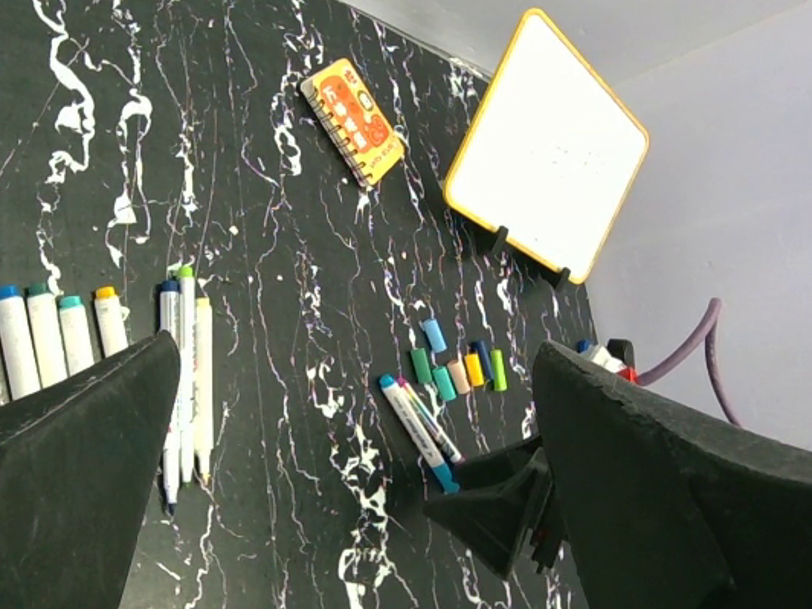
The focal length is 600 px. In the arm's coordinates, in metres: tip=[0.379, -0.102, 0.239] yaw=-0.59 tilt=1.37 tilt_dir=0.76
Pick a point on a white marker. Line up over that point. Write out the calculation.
White marker: pixel (8, 306)
Where the gripper would land: (20, 433)
Error right in the image ≈ -0.021 m
Error up in the image ≈ 0.059 m
Image right, in the arm's axes = (cos(yaw), sin(yaw)) = (cos(-0.59), sin(-0.59)) = (0.831, -0.556)
Image up, in the arm's axes = (-sin(yaw), cos(yaw)) = (0.556, 0.831)
Move = error right × image right + error up × image up = -0.021 × (0.831, -0.556) + 0.059 × (0.556, 0.831) = (0.015, 0.061) m
New position = tip + move = (0.379, -0.102) + (0.015, 0.061) = (0.394, -0.041) m
Distance to move = √(0.015² + 0.061²) = 0.063 m
Lined up before the move (within 0.02 m)? 0.063 ≥ 0.02, so no
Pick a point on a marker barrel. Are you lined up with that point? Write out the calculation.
Marker barrel: pixel (72, 313)
Where the gripper would land: (20, 433)
Error right in the image ≈ 0.009 m
Error up in the image ≈ 0.062 m
Image right, in the arm's axes = (cos(yaw), sin(yaw)) = (cos(-0.59), sin(-0.59)) = (0.831, -0.556)
Image up, in the arm's axes = (-sin(yaw), cos(yaw)) = (0.556, 0.831)
Move = error right × image right + error up × image up = 0.009 × (0.831, -0.556) + 0.062 × (0.556, 0.831) = (0.042, 0.047) m
New position = tip + move = (0.379, -0.102) + (0.042, 0.047) = (0.421, -0.055) m
Distance to move = √(0.042² + 0.047²) = 0.063 m
Lined up (within 0.02 m)? 0.063 ≥ 0.02, so no
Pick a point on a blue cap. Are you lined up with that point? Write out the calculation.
Blue cap: pixel (441, 470)
Where the gripper would land: (20, 433)
Error right in the image ≈ 0.330 m
Error up in the image ≈ 0.005 m, after correcting for the viewing angle (in raw pixels, the point is below the landing spot)
Image right, in the arm's axes = (cos(yaw), sin(yaw)) = (cos(-0.59), sin(-0.59)) = (0.831, -0.556)
Image up, in the arm's axes = (-sin(yaw), cos(yaw)) = (0.556, 0.831)
Move = error right × image right + error up × image up = 0.330 × (0.831, -0.556) + 0.005 × (0.556, 0.831) = (0.277, -0.179) m
New position = tip + move = (0.379, -0.102) + (0.277, -0.179) = (0.656, -0.281) m
Distance to move = √(0.277² + (-0.179)²) = 0.330 m
Lined up (within 0.02 m)? 0.330 ≥ 0.02, so no
